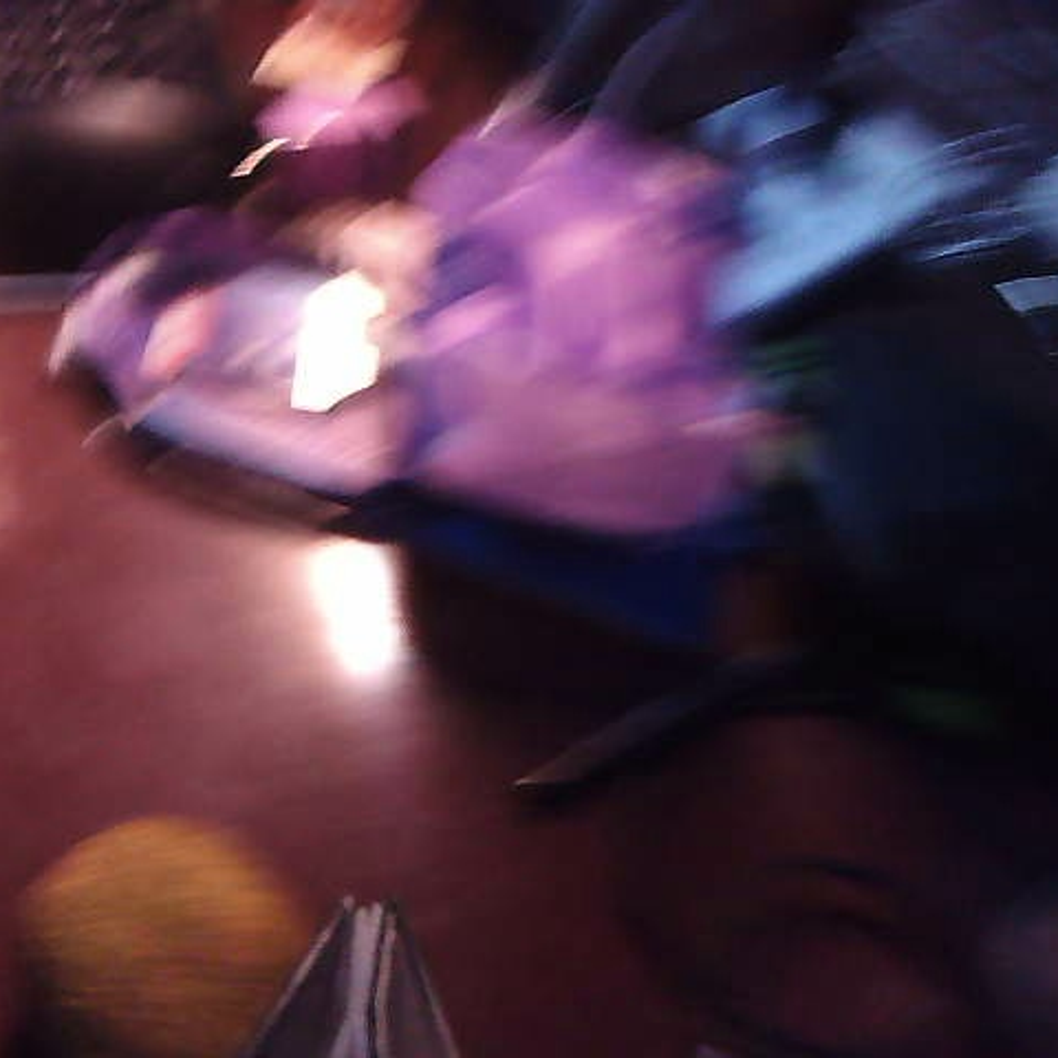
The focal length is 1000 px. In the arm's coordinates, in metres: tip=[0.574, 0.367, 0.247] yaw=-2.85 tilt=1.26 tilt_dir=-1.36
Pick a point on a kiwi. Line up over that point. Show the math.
Kiwi: pixel (164, 935)
Spot straight below the gripper: below the image
Gap right in the image ≈ -0.024 m
Gap up in the image ≈ 0.035 m
Image right, in the arm's axes = (cos(yaw), sin(yaw)) = (cos(-2.85), sin(-2.85)) = (-0.958, -0.287)
Image up, in the arm's axes = (-sin(yaw), cos(yaw)) = (0.287, -0.958)
Move = gap right × image right + gap up × image up = -0.024 × (-0.958, -0.287) + 0.035 × (0.287, -0.958) = (0.033, -0.027) m
Target = tip + move = (0.574, 0.367) + (0.033, -0.027) = (0.607, 0.340) m
Distance to move = √(0.033² + (-0.027)²) = 0.043 m
Already lined up (within 0.02 m)? 0.043 ≥ 0.02, so no
